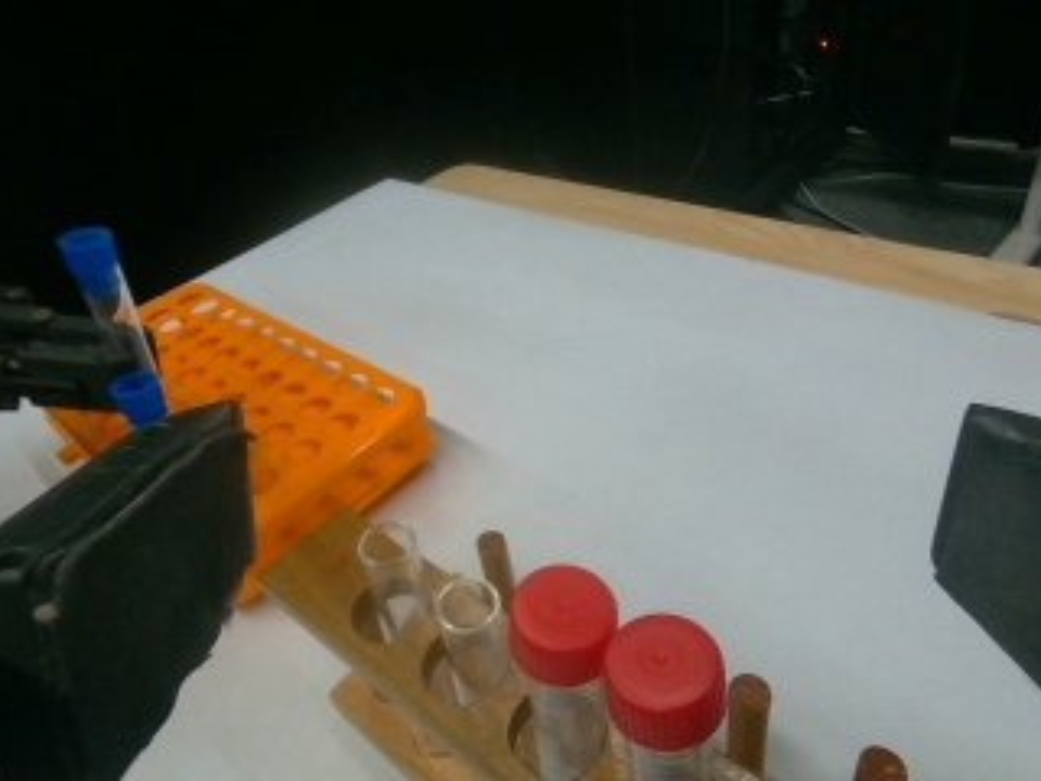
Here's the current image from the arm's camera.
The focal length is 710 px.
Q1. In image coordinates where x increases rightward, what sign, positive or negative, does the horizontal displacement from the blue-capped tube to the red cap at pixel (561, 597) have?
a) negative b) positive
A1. b) positive

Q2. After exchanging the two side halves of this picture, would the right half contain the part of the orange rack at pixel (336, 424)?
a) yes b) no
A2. a) yes

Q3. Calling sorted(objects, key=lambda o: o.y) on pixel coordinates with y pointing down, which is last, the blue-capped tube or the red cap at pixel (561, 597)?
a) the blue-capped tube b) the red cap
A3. b) the red cap

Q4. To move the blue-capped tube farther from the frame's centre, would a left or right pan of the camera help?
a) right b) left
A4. a) right

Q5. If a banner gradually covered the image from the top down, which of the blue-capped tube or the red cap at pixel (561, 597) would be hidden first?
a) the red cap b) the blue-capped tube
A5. b) the blue-capped tube

